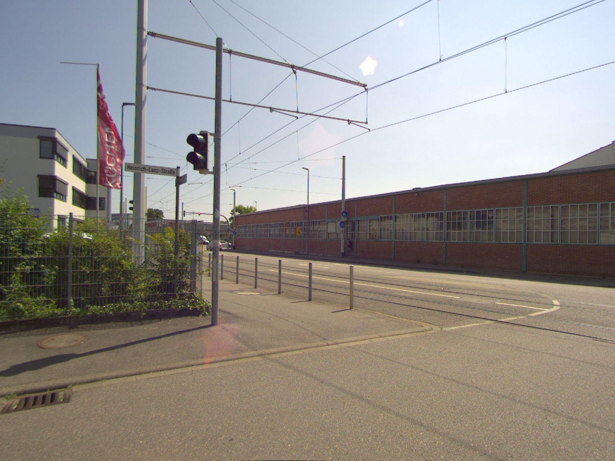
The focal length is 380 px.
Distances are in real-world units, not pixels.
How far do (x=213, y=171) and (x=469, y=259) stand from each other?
22.3 meters

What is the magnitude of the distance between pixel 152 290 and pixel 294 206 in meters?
38.1

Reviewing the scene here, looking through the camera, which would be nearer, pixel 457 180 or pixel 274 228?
pixel 457 180

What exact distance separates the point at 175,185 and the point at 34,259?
2.60m

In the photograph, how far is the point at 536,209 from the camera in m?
21.9

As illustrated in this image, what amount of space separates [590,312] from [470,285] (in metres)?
4.51

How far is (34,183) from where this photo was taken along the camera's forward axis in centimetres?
3355

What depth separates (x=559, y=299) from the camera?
10.2m

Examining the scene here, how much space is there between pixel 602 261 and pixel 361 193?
18.0 meters

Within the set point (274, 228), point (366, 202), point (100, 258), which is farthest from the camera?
point (274, 228)

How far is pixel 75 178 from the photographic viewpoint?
44.5m

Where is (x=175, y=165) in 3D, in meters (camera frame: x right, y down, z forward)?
(-2.46, -1.17, 6.94)

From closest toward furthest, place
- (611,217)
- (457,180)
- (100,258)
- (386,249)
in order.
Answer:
(100,258) < (611,217) < (457,180) < (386,249)

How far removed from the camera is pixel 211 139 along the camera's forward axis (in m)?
5.90

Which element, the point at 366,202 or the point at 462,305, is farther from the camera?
the point at 366,202

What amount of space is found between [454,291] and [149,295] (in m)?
8.31

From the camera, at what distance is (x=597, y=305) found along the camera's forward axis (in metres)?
9.19

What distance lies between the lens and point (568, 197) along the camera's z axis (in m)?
20.3

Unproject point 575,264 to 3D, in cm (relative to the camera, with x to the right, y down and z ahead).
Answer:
(1363, 166, 2007)

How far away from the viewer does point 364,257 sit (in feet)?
104

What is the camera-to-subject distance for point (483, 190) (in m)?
24.0

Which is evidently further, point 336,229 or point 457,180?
point 336,229

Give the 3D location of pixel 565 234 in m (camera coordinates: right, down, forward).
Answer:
(13.52, 0.18, 20.66)
